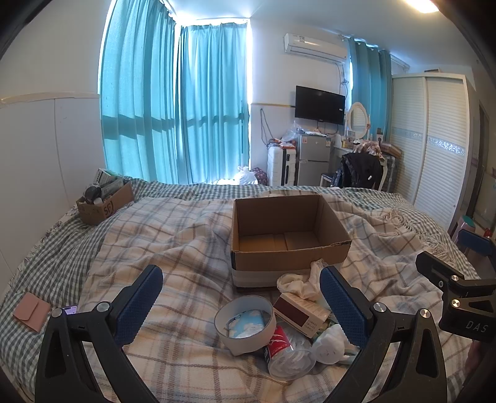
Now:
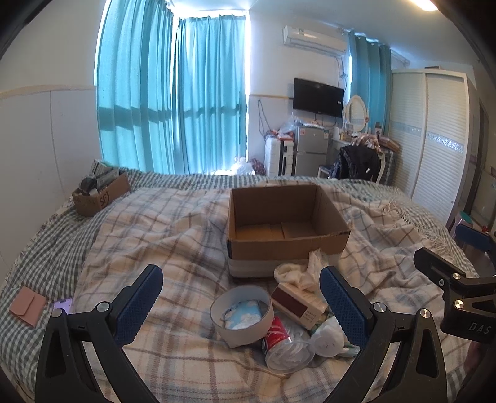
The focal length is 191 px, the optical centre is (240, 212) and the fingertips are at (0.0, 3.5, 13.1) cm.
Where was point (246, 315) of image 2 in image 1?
[249, 325]
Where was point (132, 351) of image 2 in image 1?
[138, 358]
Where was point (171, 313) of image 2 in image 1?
[176, 323]
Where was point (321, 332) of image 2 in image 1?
[322, 340]
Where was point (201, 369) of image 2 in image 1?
[205, 376]
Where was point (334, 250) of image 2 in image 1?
[335, 260]
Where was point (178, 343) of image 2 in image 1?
[183, 351]
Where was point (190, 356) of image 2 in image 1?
[195, 364]
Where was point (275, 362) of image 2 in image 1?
[277, 369]
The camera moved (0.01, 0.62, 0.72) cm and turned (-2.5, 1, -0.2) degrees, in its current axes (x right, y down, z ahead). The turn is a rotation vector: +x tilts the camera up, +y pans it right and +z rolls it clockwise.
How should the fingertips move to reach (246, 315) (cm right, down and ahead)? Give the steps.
In image 1: (249, 325)
Lens distortion: too large to triangulate
Depth by eye ≈ 22.1 cm
Right of the camera ≈ 0.8 cm
Down from the camera ≈ 13.4 cm
From the fingertips = (right, down, depth) − fingertips = (0.8, 13.4, 22.1) − (0.0, 3.5, 13.1) = (0.8, 9.9, 9.0) cm
Between the fingers? no
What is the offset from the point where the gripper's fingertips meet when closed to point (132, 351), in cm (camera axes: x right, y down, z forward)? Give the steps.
In image 1: (138, 358)
Lens distortion: too large to triangulate
Depth by eye ≈ 14.1 cm
Right of the camera ≈ -11.7 cm
Down from the camera ≈ 15.1 cm
From the fingertips = (right, down, depth) − fingertips = (-11.7, 15.1, 14.1) − (0.0, 3.5, 13.1) = (-11.7, 11.6, 1.0) cm
Between the fingers? no
